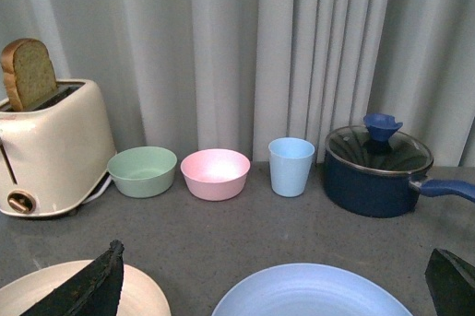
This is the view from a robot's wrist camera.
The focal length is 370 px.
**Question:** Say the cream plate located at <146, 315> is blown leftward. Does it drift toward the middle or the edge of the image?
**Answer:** The edge

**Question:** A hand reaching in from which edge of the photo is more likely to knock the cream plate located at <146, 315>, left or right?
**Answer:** Left

